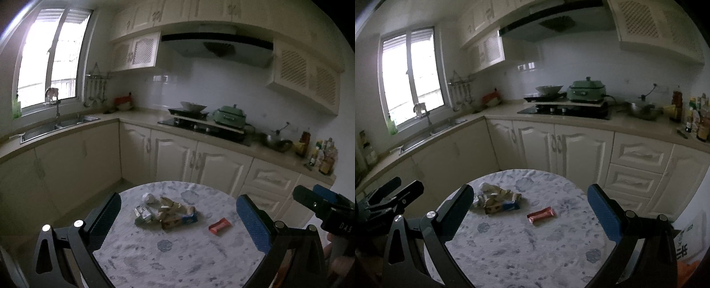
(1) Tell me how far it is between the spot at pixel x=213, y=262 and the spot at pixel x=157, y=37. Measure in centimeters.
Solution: Around 183.7 centimetres
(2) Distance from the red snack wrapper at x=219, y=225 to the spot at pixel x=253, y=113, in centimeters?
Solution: Around 133.1 centimetres
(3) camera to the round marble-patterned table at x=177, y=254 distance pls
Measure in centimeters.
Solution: Around 28.1 centimetres
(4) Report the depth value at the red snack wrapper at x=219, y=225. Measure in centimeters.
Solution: Around 37.2 centimetres
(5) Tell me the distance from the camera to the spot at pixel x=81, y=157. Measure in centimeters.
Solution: Around 102.8 centimetres
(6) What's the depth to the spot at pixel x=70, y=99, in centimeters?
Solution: Around 123.9 centimetres
